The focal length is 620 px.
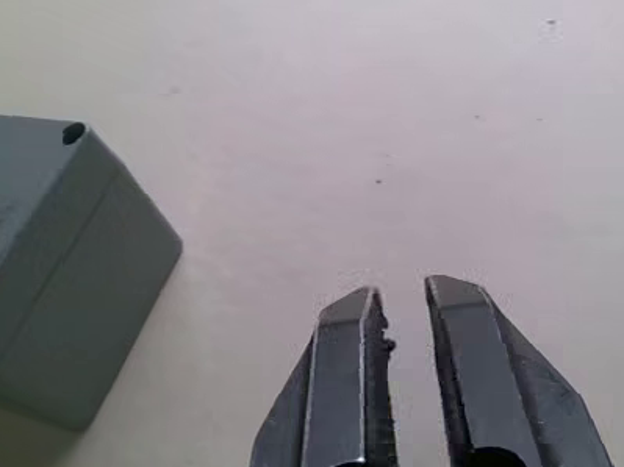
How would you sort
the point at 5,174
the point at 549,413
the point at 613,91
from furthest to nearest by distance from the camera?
1. the point at 613,91
2. the point at 5,174
3. the point at 549,413

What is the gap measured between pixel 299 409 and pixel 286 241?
0.116 m

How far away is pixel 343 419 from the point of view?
2.70 inches

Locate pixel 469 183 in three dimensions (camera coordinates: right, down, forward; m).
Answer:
(0.048, -0.015, 0.184)

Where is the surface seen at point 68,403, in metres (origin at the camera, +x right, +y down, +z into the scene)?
(-0.064, 0.045, 0.163)

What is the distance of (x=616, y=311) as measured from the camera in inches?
5.98

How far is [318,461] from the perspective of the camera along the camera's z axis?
0.212 feet

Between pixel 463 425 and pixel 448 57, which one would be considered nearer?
pixel 463 425

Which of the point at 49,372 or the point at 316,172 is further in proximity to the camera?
the point at 316,172

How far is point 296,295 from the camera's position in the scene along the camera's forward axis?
17.6 centimetres

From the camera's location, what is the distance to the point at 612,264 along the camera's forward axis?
0.523 feet

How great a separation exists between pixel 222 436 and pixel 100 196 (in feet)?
0.226

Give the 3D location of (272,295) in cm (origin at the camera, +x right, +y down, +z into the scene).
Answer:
(-1.1, 1.8, 17.8)

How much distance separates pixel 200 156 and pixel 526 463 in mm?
172

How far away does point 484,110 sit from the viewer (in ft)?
0.656

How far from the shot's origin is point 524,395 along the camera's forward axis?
6.9 centimetres

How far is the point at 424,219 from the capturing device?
180 millimetres

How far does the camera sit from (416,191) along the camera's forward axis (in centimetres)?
18.7

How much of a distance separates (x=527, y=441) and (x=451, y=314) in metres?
0.022

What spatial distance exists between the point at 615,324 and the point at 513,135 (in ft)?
0.229

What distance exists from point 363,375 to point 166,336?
0.114 m

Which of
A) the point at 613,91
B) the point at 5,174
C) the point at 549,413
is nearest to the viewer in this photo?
the point at 549,413
